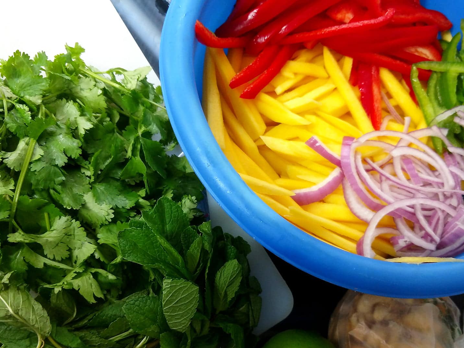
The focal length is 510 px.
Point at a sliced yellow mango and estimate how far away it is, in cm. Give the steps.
Position in the image: (212, 100)
Endpoints: (207, 48), (221, 149)
Apparent size = sqrt((221 - 207)**2 + (149 - 48)**2) = 102 px
Actual size ~ 6.0 cm
Depth = focal length * actual size / apparent size = 510 * 6.0 / 102 = 30.0 cm
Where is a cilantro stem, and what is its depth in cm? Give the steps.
Position in the image: (21, 182)
Endpoints: (9, 231), (33, 139)
Apparent size = sqrt((33 - 9)**2 + (231 - 139)**2) = 95 px
Actual size ~ 5.5 cm
Depth = focal length * actual size / apparent size = 510 * 5.5 / 95 = 29.5 cm
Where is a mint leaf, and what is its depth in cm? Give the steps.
Position in the image: (151, 251)
Endpoints: (119, 234), (189, 274)
Apparent size = sqrt((189 - 119)**2 + (274 - 234)**2) = 81 px
Actual size ~ 4.5 cm
Depth = focal length * actual size / apparent size = 510 * 4.5 / 81 = 28.3 cm
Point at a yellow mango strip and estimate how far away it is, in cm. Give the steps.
Position in the image: (342, 229)
Endpoints: (289, 209), (395, 250)
Apparent size = sqrt((395 - 289)**2 + (250 - 209)**2) = 114 px
Actual size ~ 6.5 cm
Depth = focal length * actual size / apparent size = 510 * 6.5 / 114 = 29.1 cm
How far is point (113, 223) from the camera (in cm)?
31.1
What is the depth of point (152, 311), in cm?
28.8
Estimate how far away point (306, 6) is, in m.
0.313
